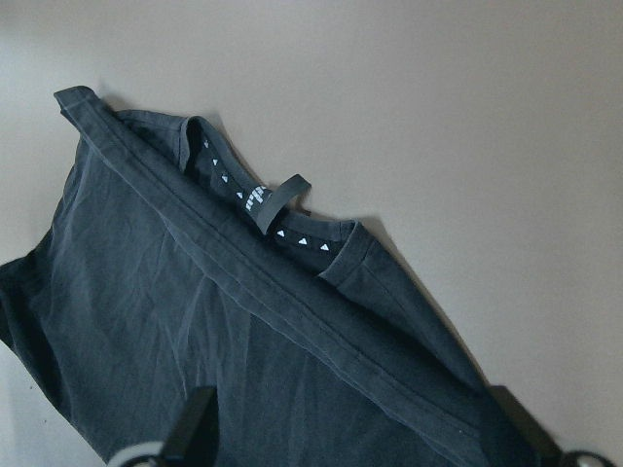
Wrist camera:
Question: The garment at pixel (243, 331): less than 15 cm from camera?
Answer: No.

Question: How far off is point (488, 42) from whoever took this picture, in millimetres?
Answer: 271 mm.

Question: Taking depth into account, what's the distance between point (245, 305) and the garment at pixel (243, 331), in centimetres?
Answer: 2.2 cm.

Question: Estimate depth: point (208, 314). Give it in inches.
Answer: 15.1 in.

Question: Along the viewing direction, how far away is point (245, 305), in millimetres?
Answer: 355 mm.

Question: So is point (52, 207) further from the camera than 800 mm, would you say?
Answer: No.

